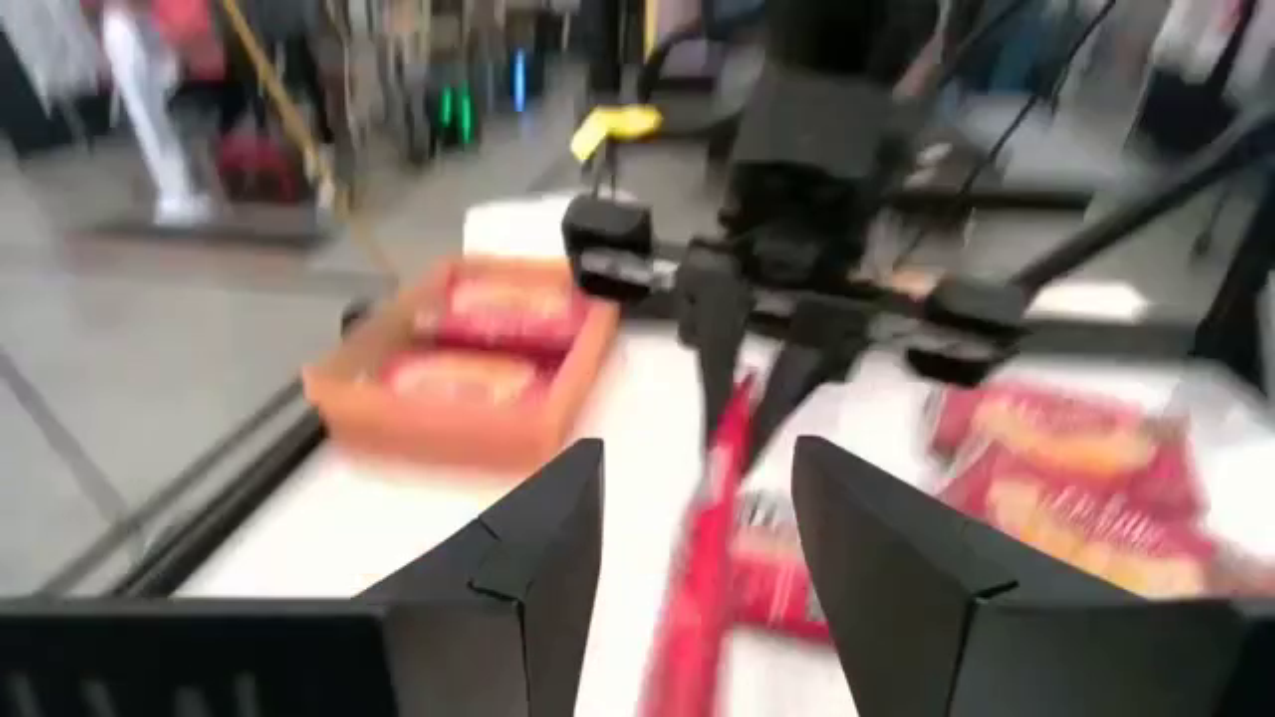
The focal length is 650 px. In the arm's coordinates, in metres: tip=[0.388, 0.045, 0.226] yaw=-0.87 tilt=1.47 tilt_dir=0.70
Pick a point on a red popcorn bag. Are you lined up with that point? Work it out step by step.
Red popcorn bag: at (1148, 554)
Where the gripper would land if lowered straight down: below the picture
Offset right in the picture ≈ 0.276 m
Offset up in the picture ≈ 0.191 m
Picture right, in the arm's axes = (cos(yaw), sin(yaw)) = (cos(-0.87), sin(-0.87)) = (0.645, -0.764)
Picture up, in the arm's axes = (-sin(yaw), cos(yaw)) = (0.764, 0.645)
Move = offset right · picture right + offset up · picture up = 0.276 · (0.645, -0.764) + 0.191 · (0.764, 0.645) = (0.324, -0.088) m
New position = tip + move = (0.388, 0.045) + (0.324, -0.088) = (0.712, -0.043) m
Length of the move = √(0.324² + (-0.088)²) = 0.336 m
Lined up (within 0.02 m)? 0.336 ≥ 0.02, so no
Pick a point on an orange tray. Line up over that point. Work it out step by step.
Orange tray: at (419, 429)
Where the gripper would land if lowered straight down: below the picture
Offset right in the picture ≈ -0.168 m
Offset up in the picture ≈ 0.295 m
Picture right, in the arm's axes = (cos(yaw), sin(yaw)) = (cos(-0.87), sin(-0.87)) = (0.645, -0.764)
Picture up, in the arm's axes = (-sin(yaw), cos(yaw)) = (0.764, 0.645)
Move = offset right · picture right + offset up · picture up = -0.168 · (0.645, -0.764) + 0.295 · (0.764, 0.645) = (0.117, 0.319) m
New position = tip + move = (0.388, 0.045) + (0.117, 0.319) = (0.505, 0.364) m
Length of the move = √(0.117² + 0.319²) = 0.340 m
Lined up before moving (within 0.02 m)? 0.340 ≥ 0.02, so no
